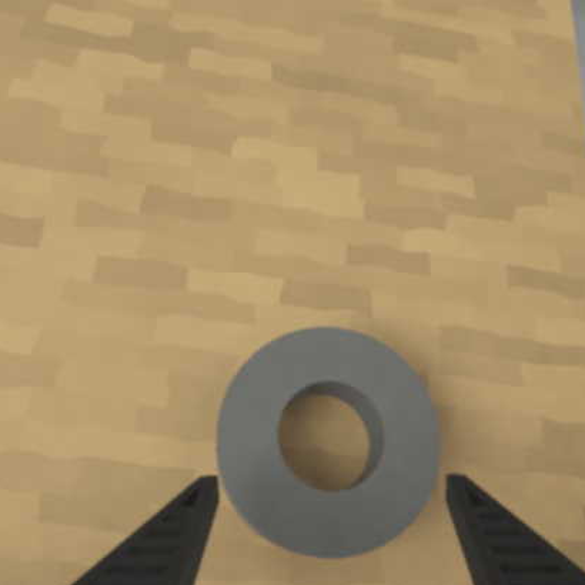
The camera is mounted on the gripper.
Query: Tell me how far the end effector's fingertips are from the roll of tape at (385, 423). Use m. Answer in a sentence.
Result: The roll of tape sits 0.04 m from the gripper's fingertips.
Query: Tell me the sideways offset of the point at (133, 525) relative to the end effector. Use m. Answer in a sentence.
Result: The side offset from the fingertips to the point at (133, 525) works out to 0.06 m to the left.
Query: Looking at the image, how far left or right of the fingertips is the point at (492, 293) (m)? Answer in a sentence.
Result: Laterally, the point at (492, 293) lies away from the gripper tips by 0.06 m to the right.
